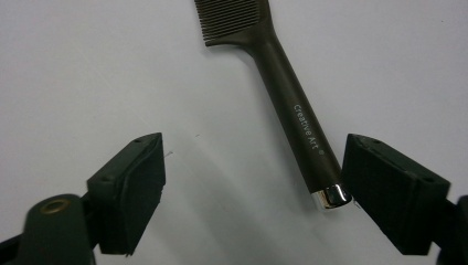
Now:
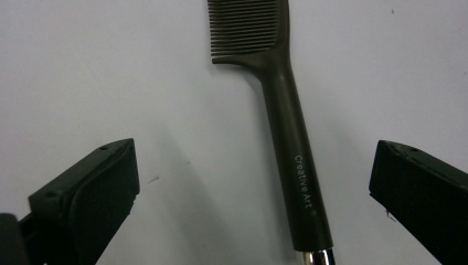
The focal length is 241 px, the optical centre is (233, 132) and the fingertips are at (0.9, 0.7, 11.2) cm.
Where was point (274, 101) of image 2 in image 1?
[265, 65]
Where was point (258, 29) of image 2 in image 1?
[242, 12]
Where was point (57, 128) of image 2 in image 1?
[76, 122]
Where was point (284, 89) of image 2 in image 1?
[272, 53]
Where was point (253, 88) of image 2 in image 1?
[246, 64]
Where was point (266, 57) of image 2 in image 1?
[252, 32]
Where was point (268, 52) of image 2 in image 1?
[253, 27]
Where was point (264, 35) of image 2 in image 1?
[247, 16]
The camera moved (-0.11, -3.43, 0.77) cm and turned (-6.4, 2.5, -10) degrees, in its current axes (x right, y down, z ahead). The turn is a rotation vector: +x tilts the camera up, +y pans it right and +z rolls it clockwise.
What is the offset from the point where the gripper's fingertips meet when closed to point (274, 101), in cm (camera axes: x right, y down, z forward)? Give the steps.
Match in image 1: (265, 65)
Lens distortion: small
Without the rotation = (265, 65) rotated by (6.4, -2.5, 10) degrees = (269, 42)
Disparity in y = 42 - 101 = -59 px
Pixels from centre = 42 - 132 = -90 px
Depth = (focal length * move down - pixels from centre * move ahead) / disparity = (241 * (-3.43) - (-90) * 0.77) / (-59) = (-826.63 - (-69.3)) / (-59) = -757.33 / (-59) = 12.8 cm
Right of the camera = (x - centre x) * depth / focal length = (274 - 233) * 12.8 / 241 = 2.2 cm
Down from the camera = (y - centre y) * depth / focal length = (101 - 132) * 12.8 / 241 = -1.6 cm
From the fingertips = (right, down, depth) - fingertips = (2.2, -1.6, 12.8) - (0.9, 0.7, 11.2) = (1.3, -2.3, 1.6) cm
Between the fingers? no
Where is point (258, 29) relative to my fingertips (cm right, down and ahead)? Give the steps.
Match in image 1: (242, 12)
Lens distortion: small
Without the rotation = (242, 12) rotated by (6.4, -2.5, 10) degrees = (256, -20)
Disparity in y = -20 - 29 = -49 px
Pixels from centre = -20 - 132 = -152 px
Depth = (focal length * move down - pixels from centre * move ahead) / disparity = (241 * (-3.43) - (-152) * 0.77) / (-49) = (-826.63 - (-117.04)) / (-49) = -709.59 / (-49) = 14.5 cm
Right of the camera = (x - centre x) * depth / focal length = (258 - 233) * 14.5 / 241 = 1.5 cm
Down from the camera = (y - centre y) * depth / focal length = (29 - 132) * 14.5 / 241 = -6.2 cm
From the fingertips = (right, down, depth) - fingertips = (1.5, -6.2, 14.5) - (0.9, 0.7, 11.2) = (0.6, -6.9, 3.3) cm
Between the fingers? no
